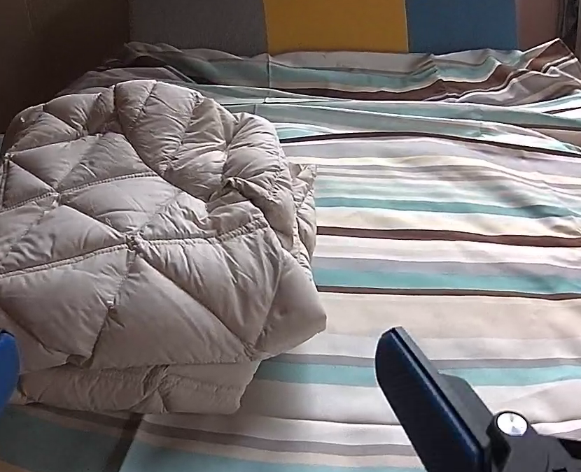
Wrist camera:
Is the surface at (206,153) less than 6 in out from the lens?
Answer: No
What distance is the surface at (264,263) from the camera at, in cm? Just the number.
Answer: 26.7
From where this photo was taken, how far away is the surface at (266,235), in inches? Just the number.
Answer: 11.0
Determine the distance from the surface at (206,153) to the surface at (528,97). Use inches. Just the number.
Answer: 35.0
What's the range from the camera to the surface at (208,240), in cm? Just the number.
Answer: 26.8
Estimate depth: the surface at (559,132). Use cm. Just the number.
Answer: 75.2
